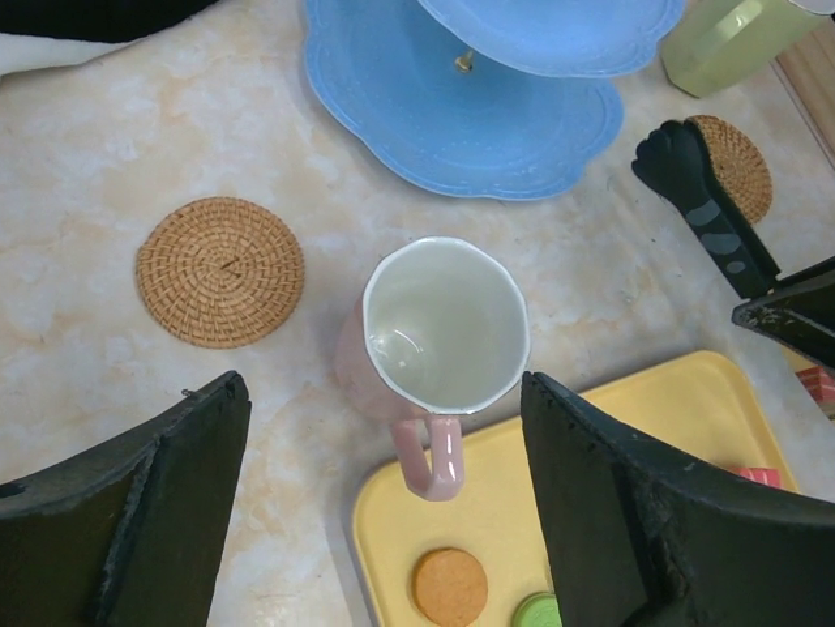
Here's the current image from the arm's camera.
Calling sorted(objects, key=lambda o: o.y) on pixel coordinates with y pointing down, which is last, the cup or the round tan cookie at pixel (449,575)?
the round tan cookie
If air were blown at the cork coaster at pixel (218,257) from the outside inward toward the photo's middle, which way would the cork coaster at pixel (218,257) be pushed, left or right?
right
